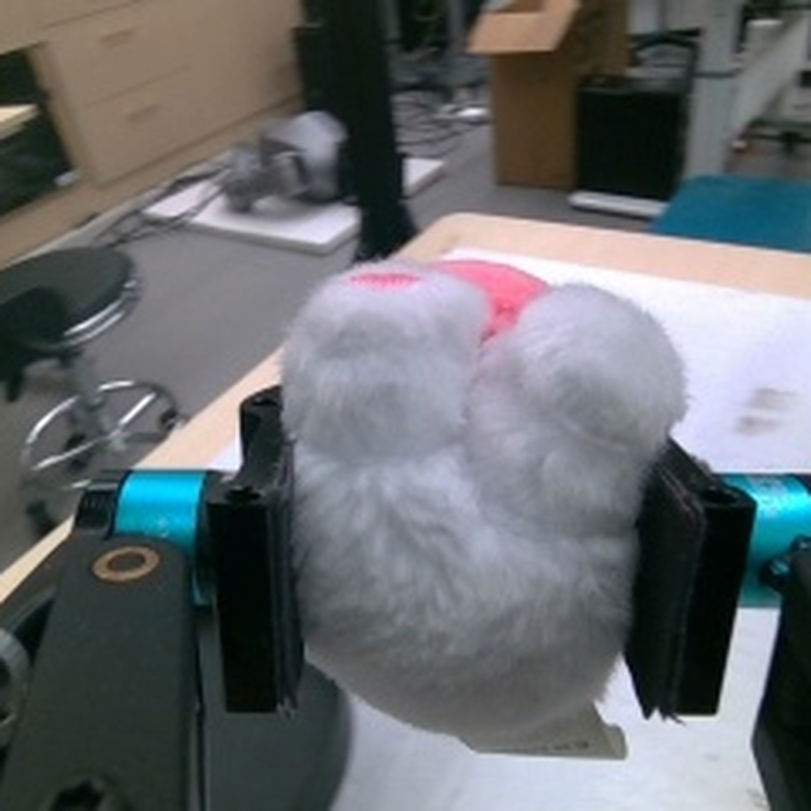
- Guess the length of the plush keychain toy.
- about 0.058 metres
- how wide the plush keychain toy is?
- about 0.039 metres
- Compute the depth of the plush keychain toy in camera coordinates.
- about 0.079 metres
